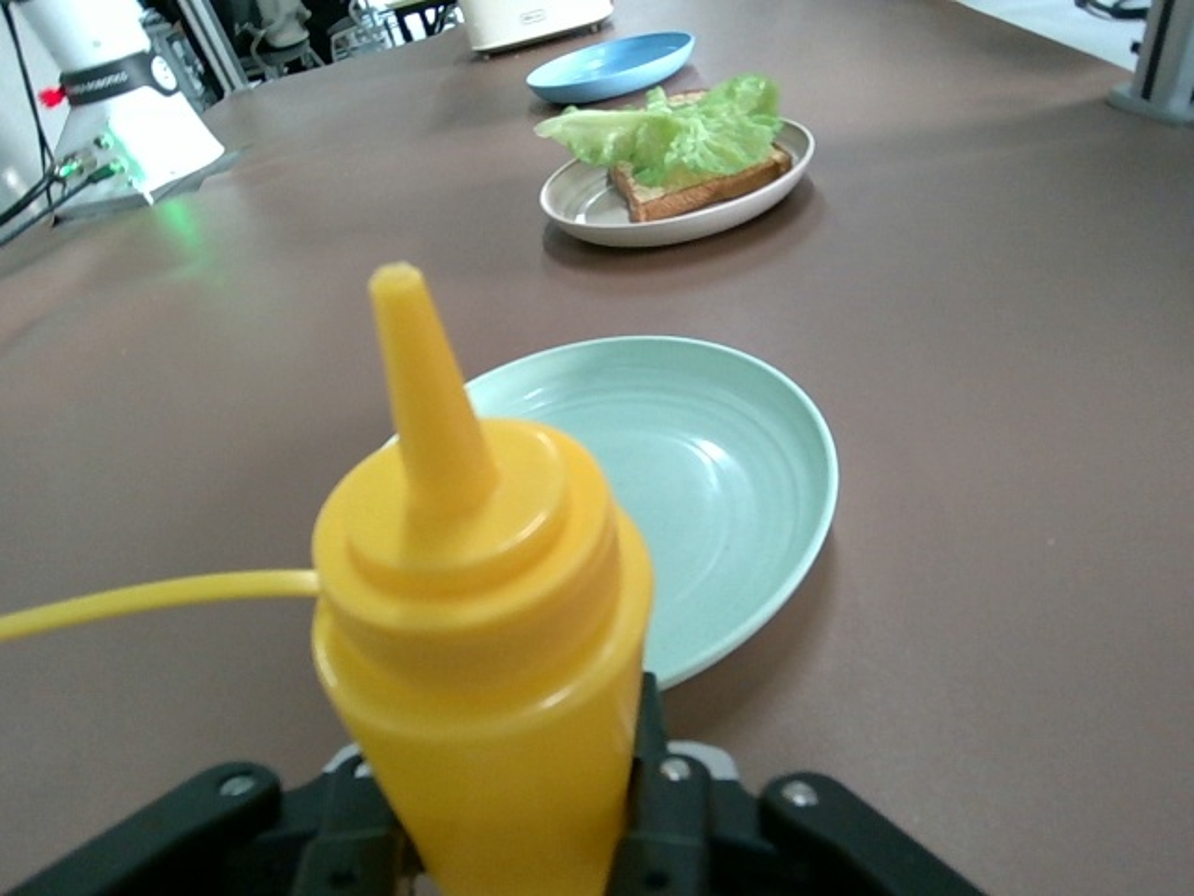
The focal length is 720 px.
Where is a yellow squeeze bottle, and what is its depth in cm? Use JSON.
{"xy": [482, 568], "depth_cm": 7.3}
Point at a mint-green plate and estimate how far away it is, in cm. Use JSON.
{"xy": [711, 447], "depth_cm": 30.8}
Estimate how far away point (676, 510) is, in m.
0.284
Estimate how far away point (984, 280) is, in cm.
36.9
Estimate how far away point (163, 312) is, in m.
0.603
